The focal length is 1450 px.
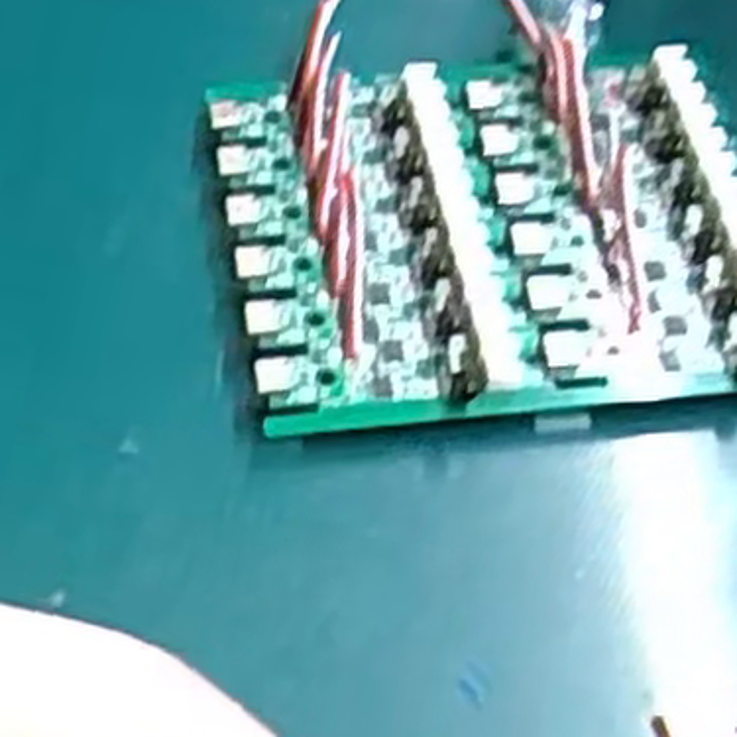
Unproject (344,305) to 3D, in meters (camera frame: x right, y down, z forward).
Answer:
(-0.005, -0.014, 0.326)

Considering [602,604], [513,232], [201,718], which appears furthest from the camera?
[513,232]

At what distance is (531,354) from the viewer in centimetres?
32.0

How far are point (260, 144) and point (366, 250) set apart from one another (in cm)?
4.0

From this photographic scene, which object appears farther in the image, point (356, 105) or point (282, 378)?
point (356, 105)

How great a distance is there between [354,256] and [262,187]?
2.9cm

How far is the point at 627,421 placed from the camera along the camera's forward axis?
12.83 inches

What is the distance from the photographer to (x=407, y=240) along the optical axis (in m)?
0.337

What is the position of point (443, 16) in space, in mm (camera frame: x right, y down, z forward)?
(19, -93, 406)

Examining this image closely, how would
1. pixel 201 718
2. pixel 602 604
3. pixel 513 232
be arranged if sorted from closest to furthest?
1. pixel 201 718
2. pixel 602 604
3. pixel 513 232

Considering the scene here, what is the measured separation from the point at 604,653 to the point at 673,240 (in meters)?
0.103

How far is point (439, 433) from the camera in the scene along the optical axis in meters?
0.316

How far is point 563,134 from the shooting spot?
36.2cm

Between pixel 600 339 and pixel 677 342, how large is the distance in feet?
0.055

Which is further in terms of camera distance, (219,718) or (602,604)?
(602,604)

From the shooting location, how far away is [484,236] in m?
0.336

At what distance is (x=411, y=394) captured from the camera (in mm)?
316

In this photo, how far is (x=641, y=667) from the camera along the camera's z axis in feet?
0.944

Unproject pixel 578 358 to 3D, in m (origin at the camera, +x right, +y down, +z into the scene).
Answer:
(0.045, -0.002, 0.323)

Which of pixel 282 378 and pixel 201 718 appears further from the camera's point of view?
pixel 282 378

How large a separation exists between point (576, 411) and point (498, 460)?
0.80 inches

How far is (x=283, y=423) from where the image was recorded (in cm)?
30.9

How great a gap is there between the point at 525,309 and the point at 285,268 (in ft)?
0.176
